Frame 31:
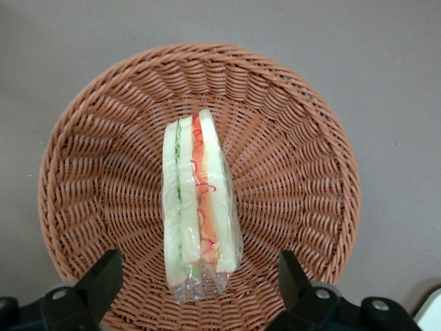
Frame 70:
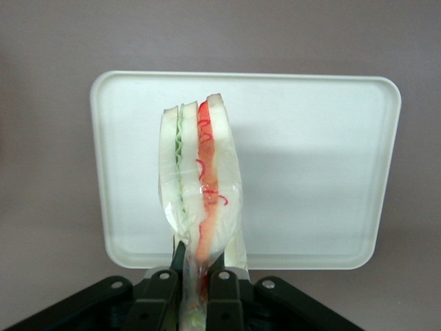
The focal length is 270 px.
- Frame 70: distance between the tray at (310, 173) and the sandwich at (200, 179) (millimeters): 246
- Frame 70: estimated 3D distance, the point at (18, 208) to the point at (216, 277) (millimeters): 375
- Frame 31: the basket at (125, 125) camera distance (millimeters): 270
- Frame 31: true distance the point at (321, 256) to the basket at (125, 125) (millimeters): 235
